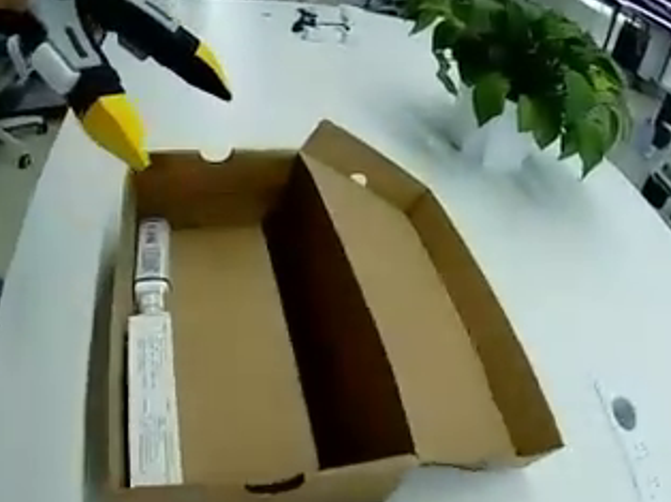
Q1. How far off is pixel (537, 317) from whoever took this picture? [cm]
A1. 45.8cm

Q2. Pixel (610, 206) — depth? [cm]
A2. 77.6cm

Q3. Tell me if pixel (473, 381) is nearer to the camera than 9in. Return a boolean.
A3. false

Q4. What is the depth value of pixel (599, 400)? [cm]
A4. 39.3cm

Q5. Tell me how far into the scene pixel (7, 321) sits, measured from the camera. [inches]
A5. 11.8in

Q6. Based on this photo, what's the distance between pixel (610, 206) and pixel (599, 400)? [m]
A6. 0.529m

